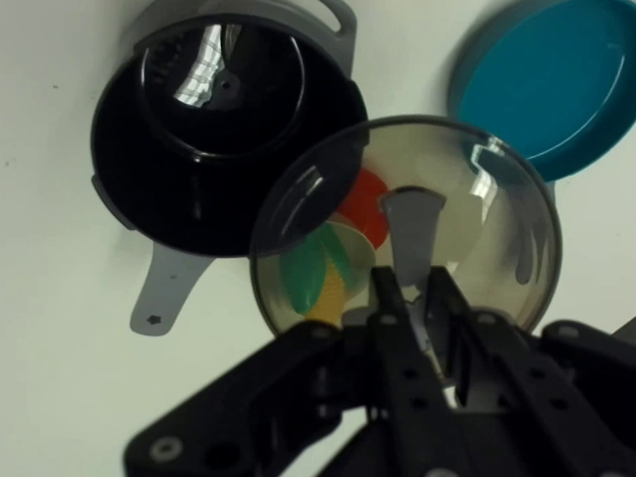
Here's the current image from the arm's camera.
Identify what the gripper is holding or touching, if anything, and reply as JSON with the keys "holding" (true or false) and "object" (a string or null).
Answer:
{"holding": true, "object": "transparent lid with a grey handle"}
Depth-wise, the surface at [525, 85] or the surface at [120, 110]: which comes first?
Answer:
I'd say the surface at [120, 110].
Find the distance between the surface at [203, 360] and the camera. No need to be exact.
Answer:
Roughly 41 cm from the viewpoint.
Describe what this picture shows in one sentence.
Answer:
A black robotic gripper holds a clear lid by its grey handle above a white surface with toy-like cookware and some colourful items on it.
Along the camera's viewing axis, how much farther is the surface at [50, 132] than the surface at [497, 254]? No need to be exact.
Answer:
The gap is 9 cm.
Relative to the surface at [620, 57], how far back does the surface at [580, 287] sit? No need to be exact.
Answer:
Estimated 14 cm.
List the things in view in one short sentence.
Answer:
There is a black gripper, a transparent lid with a grey handle, a dark pot with grey handles, a teal pan, and some red, green and yellow items seen through the lid.
